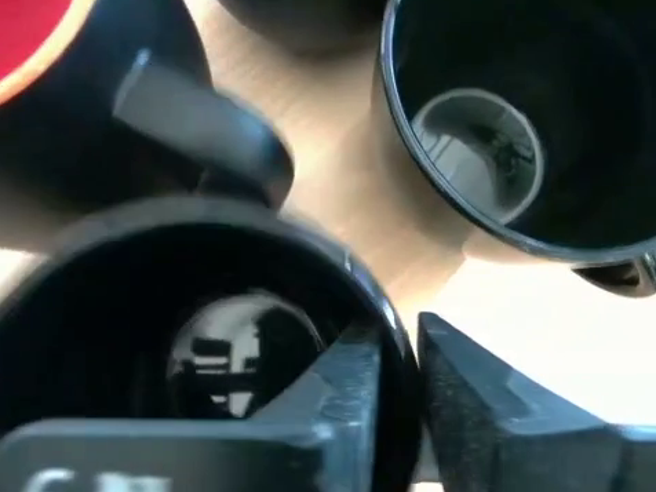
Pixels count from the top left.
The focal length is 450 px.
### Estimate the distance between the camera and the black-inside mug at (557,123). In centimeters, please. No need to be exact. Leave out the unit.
19

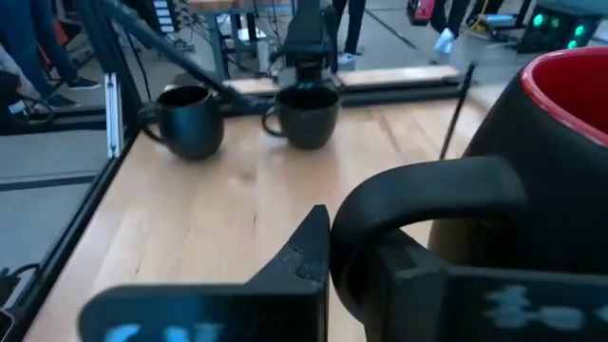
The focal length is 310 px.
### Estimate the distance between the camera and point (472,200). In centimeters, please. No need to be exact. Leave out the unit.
7

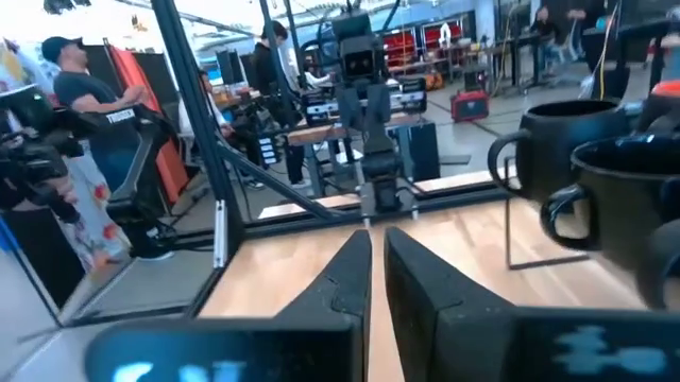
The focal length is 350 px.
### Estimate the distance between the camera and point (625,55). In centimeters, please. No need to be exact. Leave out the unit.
329

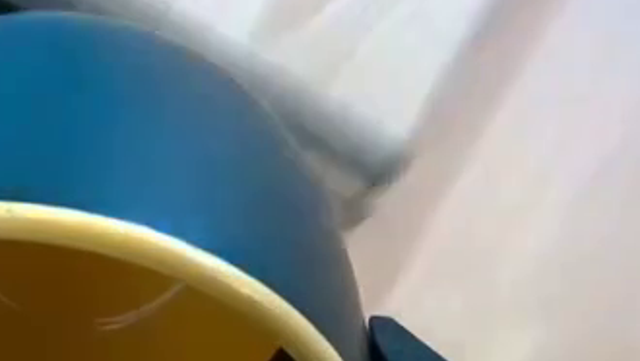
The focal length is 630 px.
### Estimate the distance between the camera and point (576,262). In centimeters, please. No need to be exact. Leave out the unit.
40

